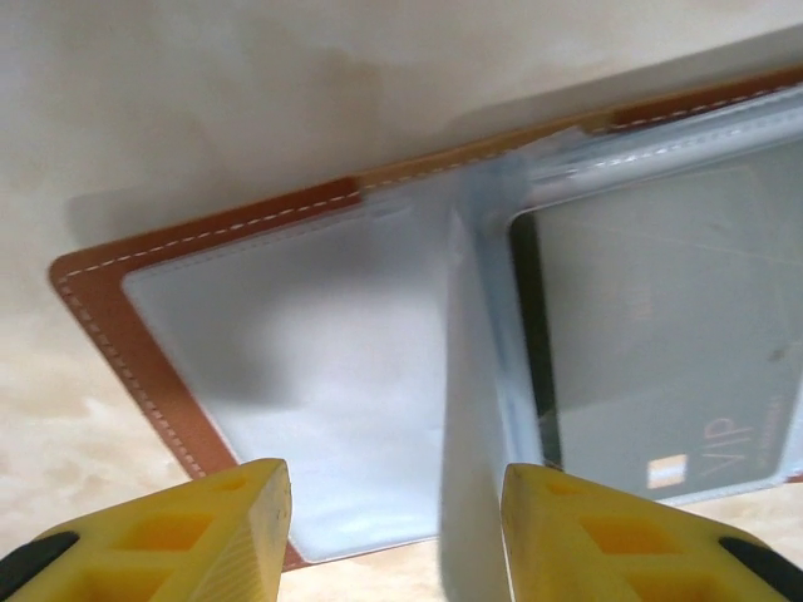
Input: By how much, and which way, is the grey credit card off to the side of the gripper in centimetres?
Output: 4.7 cm right, more or less.
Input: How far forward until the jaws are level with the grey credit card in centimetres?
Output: About 1.1 cm.
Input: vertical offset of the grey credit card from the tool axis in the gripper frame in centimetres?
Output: Just 3.7 cm up.
